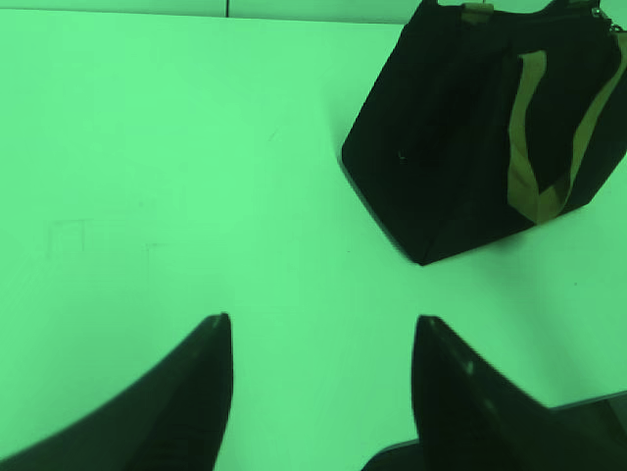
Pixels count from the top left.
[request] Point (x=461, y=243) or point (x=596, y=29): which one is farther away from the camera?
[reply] Point (x=461, y=243), by depth.
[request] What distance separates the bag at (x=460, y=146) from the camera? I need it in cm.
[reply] 34.7 centimetres, roughly.
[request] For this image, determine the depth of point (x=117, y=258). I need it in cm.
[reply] 37.4 centimetres from the camera.
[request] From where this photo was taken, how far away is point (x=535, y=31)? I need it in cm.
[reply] I'd estimate 31.1 centimetres.
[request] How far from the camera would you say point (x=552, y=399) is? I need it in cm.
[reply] I'd say 37.6 centimetres.
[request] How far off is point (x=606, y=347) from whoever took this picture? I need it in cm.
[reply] Roughly 41.0 centimetres from the viewpoint.
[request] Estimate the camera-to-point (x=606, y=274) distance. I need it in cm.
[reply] 46.1 centimetres or so.
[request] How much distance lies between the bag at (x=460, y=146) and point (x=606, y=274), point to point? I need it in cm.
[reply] About 23.1 centimetres apart.
